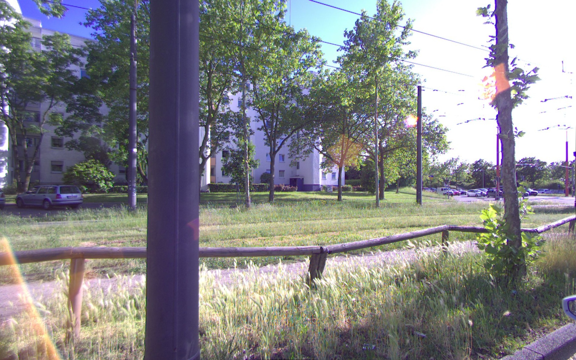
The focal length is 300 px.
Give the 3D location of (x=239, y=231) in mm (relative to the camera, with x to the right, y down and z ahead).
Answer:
(-1431, 1333, 8336)

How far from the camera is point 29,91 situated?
24017mm

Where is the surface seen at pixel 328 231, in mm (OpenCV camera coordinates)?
(1114, 1385, 8581)

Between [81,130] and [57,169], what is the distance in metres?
8.88

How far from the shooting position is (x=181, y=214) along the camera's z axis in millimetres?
11111

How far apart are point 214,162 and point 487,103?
44.0 metres

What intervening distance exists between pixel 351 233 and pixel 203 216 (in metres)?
5.79

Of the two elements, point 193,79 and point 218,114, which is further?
point 218,114

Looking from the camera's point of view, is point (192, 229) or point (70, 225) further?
point (70, 225)

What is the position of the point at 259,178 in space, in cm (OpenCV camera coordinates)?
(-524, -69, 5050)

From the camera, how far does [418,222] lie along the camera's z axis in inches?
432

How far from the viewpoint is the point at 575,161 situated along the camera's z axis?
23389 mm

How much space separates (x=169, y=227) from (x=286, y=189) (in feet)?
127

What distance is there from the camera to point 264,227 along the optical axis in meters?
9.13

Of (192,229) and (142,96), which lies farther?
(192,229)

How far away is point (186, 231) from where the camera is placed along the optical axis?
796cm

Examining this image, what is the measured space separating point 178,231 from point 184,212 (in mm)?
3323

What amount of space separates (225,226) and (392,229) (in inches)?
199

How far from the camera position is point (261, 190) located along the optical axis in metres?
40.0

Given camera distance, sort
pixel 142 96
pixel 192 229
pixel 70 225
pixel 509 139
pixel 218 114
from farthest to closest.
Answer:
pixel 218 114 > pixel 70 225 > pixel 192 229 > pixel 509 139 > pixel 142 96

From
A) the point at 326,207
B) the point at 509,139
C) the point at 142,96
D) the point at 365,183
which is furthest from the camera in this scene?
the point at 365,183

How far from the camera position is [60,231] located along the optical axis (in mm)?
8154

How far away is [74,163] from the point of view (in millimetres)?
32386
